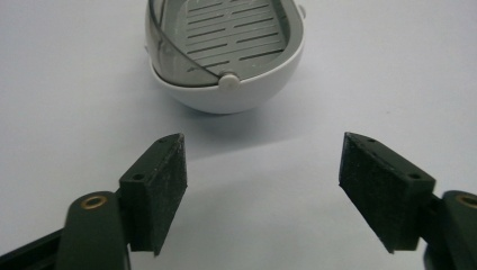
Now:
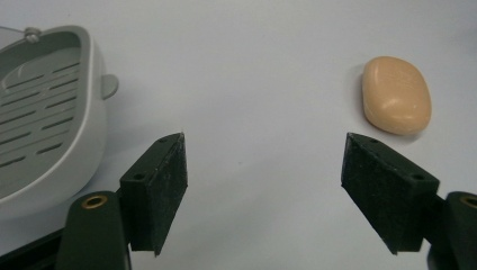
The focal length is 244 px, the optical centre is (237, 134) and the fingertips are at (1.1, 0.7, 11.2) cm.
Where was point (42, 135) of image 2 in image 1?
[240, 46]
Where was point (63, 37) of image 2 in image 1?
out of view
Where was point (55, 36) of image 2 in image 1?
out of view
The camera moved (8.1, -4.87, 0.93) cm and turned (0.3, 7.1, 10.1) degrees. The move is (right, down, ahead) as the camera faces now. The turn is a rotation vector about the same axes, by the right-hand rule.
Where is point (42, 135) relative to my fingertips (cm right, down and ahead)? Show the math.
Same point in image 1: (240, 46)
Lens distortion: small
With the camera's turn undone = (240, 46) rotated by (-0.3, -7.1, -10.1) degrees = (194, 50)
Shift in x = 194 - 42 = 152 px
Pixels from centre = 194 - 237 = -43 px
Depth = (focal length × move right - pixels from centre × move ahead) / shift = (244 × 8.1 - (-43) × 0.93) / 152 = (1976.4 - (-39.99)) / 152 = 2016.39 / 152 = 13.3 cm
Right of the camera ≈ -10.8 cm
Down from the camera ≈ 0.1 cm
Offset = (right, down, depth) - fingertips = (-10.8, 0.1, 13.3) - (1.1, 0.7, 11.2) = (-11.9, -0.6, 2.1) cm
Between the fingers? no
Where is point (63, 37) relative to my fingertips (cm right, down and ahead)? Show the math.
Same point in image 1: out of view, so can't triangulate
Depth by eye ≈ 16.8 cm
Right of the camera = (x - centre x) × depth / focal length = (63 - 237) × 16.8 / 244 = -12.0 cm
Down from the camera = (y - centre y) × depth / focal length = (37 - 134) × 16.8 / 244 = -6.7 cm
Offset = (right, down, depth) - fingertips = (-12.0, -6.7, 16.8) - (1.1, 0.7, 11.2) = (-13.1, -7.4, 5.6) cm
Between the fingers? no
